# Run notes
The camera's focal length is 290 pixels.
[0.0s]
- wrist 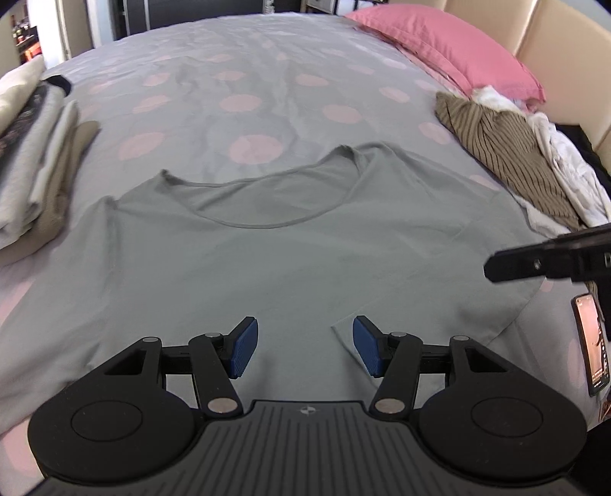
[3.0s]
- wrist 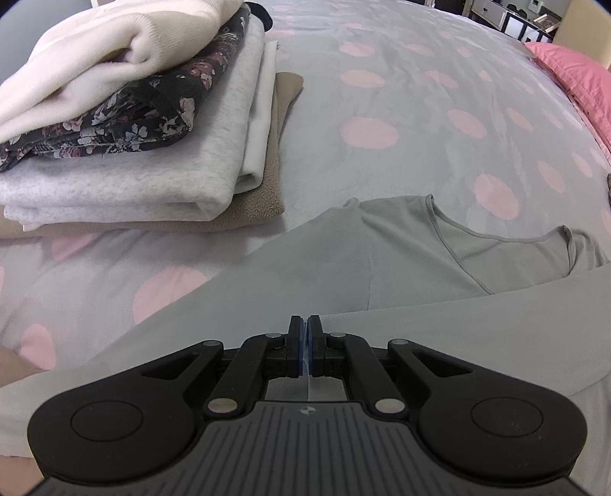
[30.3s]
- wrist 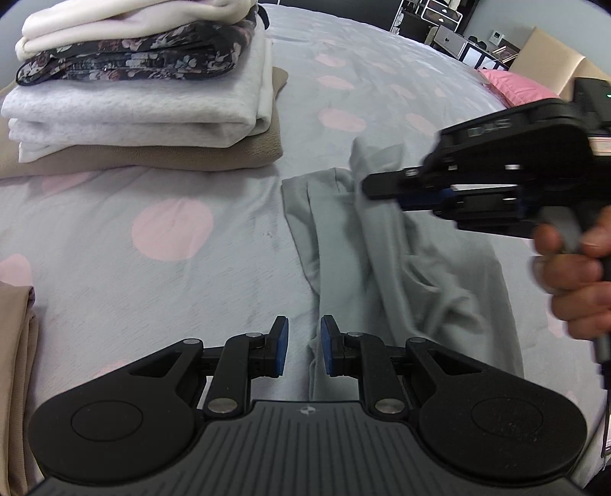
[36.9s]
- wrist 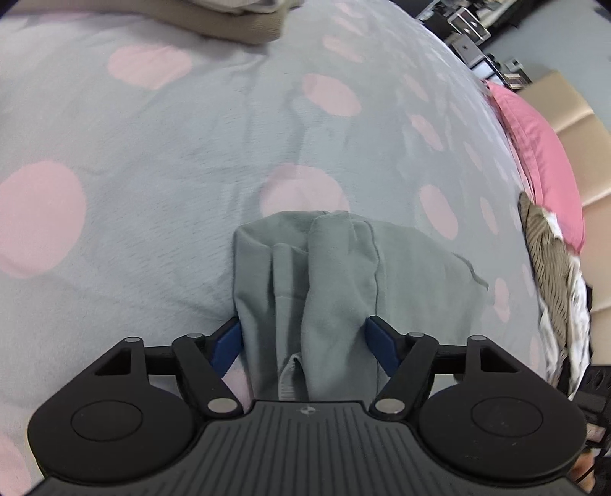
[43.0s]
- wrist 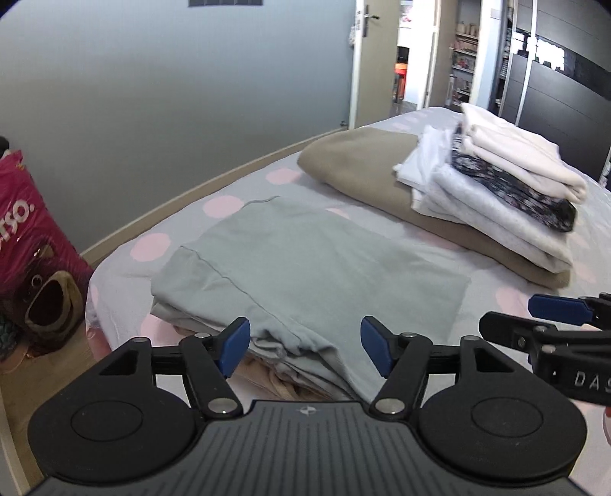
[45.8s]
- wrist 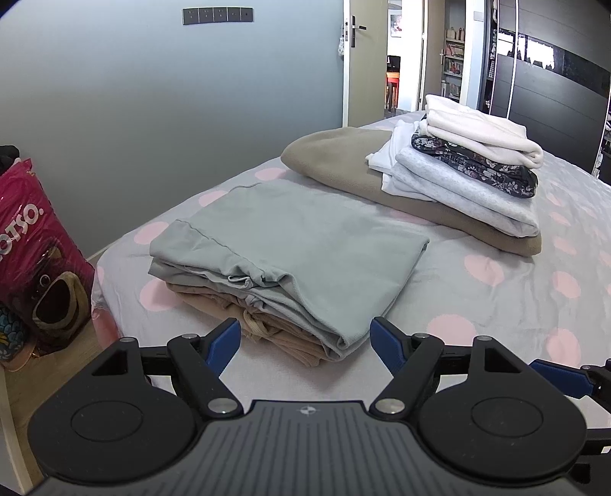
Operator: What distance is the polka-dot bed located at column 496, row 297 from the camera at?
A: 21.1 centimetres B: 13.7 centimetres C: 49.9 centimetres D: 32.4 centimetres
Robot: D
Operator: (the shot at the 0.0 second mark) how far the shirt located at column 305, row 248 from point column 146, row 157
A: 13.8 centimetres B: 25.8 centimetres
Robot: B
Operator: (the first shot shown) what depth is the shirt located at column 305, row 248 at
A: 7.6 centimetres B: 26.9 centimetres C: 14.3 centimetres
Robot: B
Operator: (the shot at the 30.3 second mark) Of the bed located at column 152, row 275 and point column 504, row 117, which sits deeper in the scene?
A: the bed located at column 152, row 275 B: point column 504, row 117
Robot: A
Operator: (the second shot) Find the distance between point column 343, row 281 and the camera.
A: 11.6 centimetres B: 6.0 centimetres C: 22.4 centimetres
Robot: C
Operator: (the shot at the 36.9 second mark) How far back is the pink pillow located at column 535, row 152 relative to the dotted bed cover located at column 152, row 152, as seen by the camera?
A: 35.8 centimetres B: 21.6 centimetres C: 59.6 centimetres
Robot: C
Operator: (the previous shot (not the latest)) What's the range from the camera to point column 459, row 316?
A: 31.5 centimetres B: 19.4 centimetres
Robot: A
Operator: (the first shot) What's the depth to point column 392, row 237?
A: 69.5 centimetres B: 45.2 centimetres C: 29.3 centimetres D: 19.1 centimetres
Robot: C
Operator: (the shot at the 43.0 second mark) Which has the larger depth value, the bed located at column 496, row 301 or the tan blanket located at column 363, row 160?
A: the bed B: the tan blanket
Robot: B
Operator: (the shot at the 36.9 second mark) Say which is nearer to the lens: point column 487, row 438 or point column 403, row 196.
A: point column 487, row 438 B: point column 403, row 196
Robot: A
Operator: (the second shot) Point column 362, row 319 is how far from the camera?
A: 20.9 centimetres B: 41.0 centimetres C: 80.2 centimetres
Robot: A
